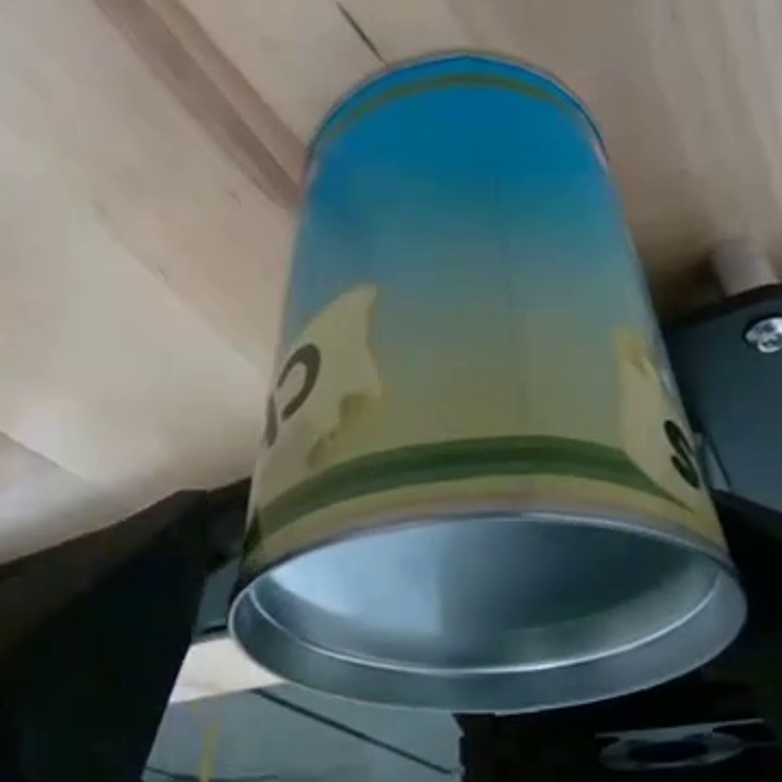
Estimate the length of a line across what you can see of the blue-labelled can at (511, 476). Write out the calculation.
Physical size ≈ 11.3 cm
Edge pixels: (470, 710), (578, 103)
Apparent size = √((578 − 470)² + (710 − 103)²) = 617 px
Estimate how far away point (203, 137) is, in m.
0.15
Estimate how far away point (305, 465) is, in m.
0.09
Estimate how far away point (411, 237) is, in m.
0.10
